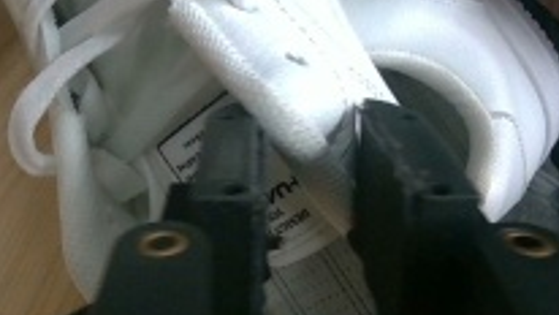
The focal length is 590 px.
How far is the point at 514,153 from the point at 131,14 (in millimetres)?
145

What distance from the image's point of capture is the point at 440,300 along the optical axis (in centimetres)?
8.0

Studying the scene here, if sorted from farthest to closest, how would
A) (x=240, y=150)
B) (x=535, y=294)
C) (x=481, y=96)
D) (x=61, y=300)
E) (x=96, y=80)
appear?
(x=481, y=96), (x=61, y=300), (x=96, y=80), (x=240, y=150), (x=535, y=294)

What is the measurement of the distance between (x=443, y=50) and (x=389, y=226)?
0.133 metres

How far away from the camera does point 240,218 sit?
77 mm

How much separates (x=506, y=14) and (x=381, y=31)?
0.230ft

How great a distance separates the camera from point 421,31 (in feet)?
0.666

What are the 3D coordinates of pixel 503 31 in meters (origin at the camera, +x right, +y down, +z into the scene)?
(0.086, -0.049, 0.229)

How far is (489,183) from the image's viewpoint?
0.205 metres

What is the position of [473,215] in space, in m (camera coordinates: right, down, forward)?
(0.025, 0.008, 0.079)

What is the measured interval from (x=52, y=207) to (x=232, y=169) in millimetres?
129

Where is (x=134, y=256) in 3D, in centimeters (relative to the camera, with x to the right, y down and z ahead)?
(-1.7, 1.1, 6.8)

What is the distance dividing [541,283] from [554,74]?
0.205 meters

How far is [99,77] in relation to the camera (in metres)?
0.142

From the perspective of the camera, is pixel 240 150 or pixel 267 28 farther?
pixel 267 28

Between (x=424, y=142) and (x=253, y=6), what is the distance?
0.145 feet

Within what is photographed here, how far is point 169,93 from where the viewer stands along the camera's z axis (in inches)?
5.44

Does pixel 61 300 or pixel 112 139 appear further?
pixel 61 300

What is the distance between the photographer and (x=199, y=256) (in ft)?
0.222

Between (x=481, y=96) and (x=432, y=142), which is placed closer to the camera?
(x=432, y=142)

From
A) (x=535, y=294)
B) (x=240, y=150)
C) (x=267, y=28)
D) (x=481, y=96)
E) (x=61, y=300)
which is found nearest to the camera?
(x=535, y=294)

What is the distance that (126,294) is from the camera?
62 millimetres

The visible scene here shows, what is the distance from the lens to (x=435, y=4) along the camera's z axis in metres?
0.209
